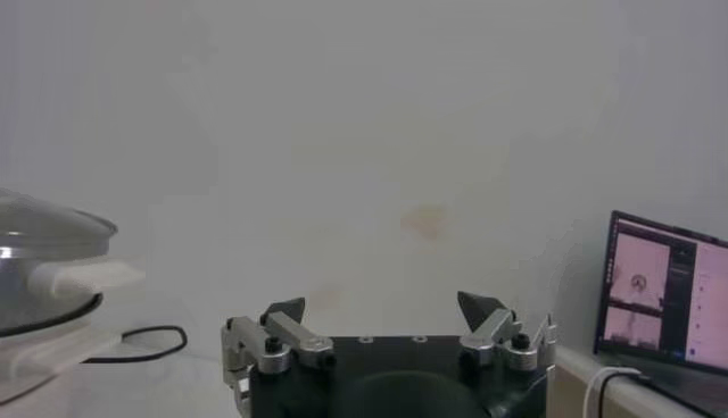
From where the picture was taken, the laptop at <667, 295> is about 67.3 cm away.
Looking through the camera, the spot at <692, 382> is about 59.2 cm away.
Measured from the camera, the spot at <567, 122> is 74.8 cm away.
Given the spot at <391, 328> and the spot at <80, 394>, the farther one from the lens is the spot at <391, 328>.
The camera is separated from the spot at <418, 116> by 70.3 cm.
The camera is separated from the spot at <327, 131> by 67.8 cm.
